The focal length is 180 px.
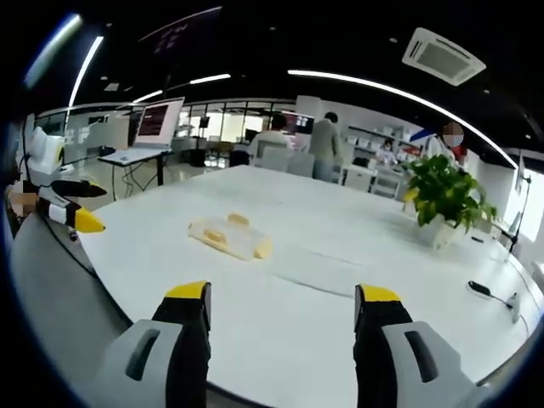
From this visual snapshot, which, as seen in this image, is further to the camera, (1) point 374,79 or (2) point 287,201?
(1) point 374,79

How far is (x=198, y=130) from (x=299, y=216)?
5.651 metres

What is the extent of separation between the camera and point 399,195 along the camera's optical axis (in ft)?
8.683

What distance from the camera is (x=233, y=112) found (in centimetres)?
522.5

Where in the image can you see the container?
(228,237)

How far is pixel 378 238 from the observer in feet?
1.620

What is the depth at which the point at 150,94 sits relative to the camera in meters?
3.814

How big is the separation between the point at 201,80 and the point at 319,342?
588.2 cm

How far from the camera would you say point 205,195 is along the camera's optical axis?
621 millimetres

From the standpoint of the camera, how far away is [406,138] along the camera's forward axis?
4771 mm

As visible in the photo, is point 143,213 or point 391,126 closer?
point 143,213

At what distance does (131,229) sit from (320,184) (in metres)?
1.020

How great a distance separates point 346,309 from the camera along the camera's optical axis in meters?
0.244

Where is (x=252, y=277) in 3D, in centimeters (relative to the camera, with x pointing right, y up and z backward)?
(-4.6, -12.2, -29.5)

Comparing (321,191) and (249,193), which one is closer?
(249,193)

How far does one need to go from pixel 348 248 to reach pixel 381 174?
2.952m

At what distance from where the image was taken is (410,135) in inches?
183.78

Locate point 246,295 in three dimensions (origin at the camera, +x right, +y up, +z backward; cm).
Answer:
(-5.1, -13.7, -25.4)
